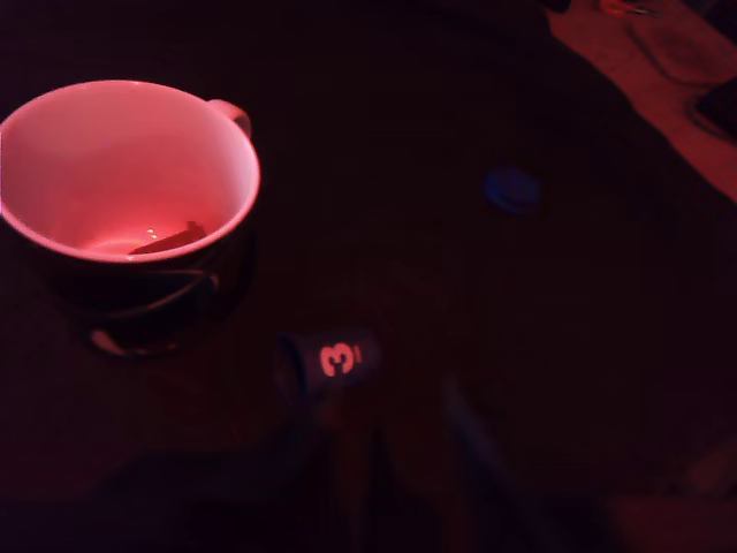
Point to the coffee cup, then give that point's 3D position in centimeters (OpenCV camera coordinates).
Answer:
(127, 174), at (-9.9, -4.3, 21.1)

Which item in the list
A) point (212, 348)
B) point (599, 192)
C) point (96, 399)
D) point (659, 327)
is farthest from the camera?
point (599, 192)

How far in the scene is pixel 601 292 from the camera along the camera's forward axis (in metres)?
0.297

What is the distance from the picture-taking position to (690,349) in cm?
28.8

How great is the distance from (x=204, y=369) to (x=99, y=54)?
0.210 metres

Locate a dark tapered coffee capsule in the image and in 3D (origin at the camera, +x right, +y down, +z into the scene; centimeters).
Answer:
(327, 361), at (-1.8, 3.2, 20.7)

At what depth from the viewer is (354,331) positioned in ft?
0.737

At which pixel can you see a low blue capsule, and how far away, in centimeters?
(513, 191), 32.7 centimeters

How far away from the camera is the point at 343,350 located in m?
0.213

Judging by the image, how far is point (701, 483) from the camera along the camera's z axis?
24.2 centimetres

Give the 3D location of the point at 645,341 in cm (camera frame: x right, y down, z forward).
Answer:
(14.8, 3.3, 28.4)

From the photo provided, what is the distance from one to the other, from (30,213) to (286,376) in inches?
4.30

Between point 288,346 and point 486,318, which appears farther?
point 486,318

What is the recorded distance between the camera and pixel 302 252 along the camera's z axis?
261mm

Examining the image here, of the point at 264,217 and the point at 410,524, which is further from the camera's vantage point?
the point at 264,217

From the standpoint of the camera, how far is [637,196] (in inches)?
14.00

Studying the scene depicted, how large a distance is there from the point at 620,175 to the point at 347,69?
0.203 meters

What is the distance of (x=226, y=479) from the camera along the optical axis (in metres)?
0.193

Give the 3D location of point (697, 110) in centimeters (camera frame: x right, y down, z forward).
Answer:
(28.6, -15.1, 45.9)

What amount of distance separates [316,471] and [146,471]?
0.061 metres
